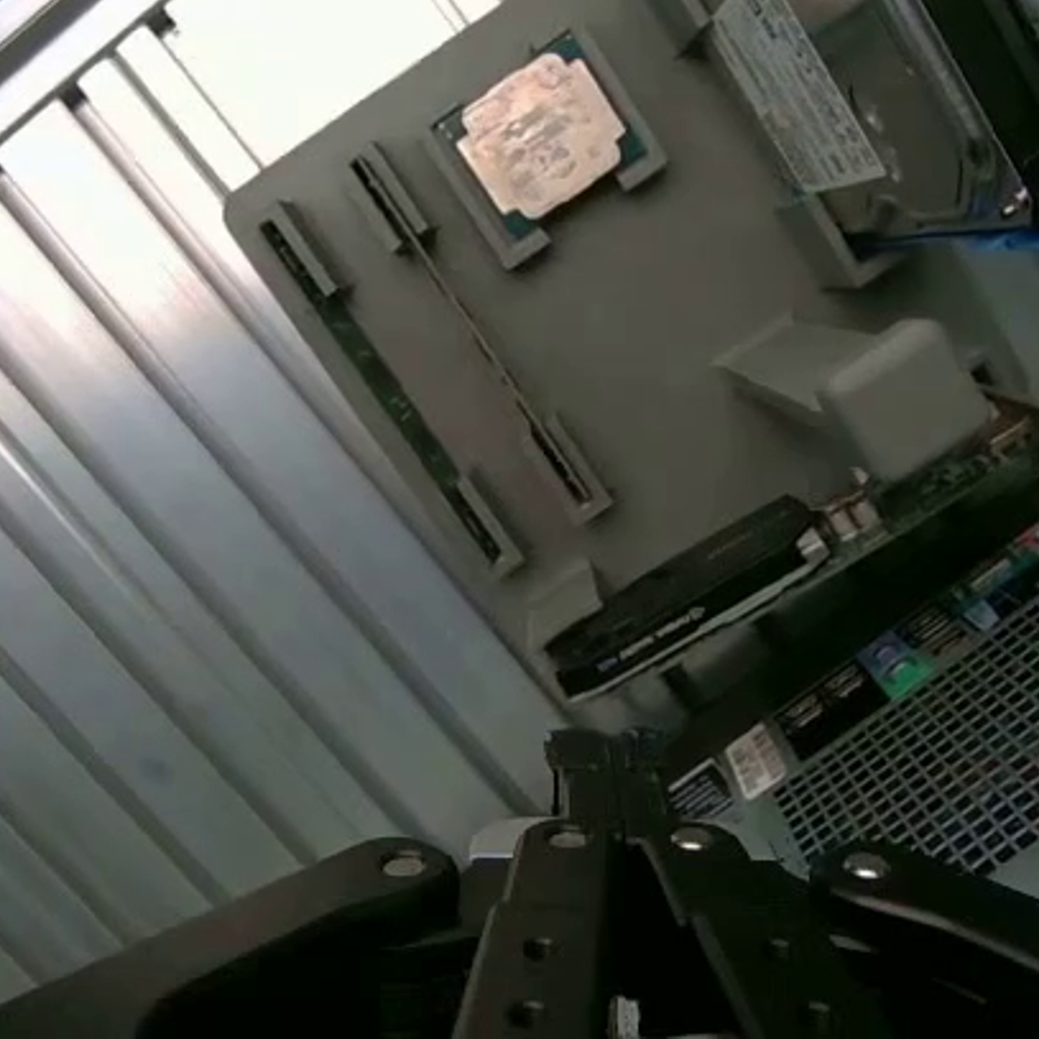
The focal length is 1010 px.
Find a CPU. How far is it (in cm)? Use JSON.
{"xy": [537, 134], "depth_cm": 32.8}
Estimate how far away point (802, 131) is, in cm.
29.1
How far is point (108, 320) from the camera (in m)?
0.360
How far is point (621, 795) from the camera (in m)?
0.123
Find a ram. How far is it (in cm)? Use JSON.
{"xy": [396, 402], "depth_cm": 34.1}
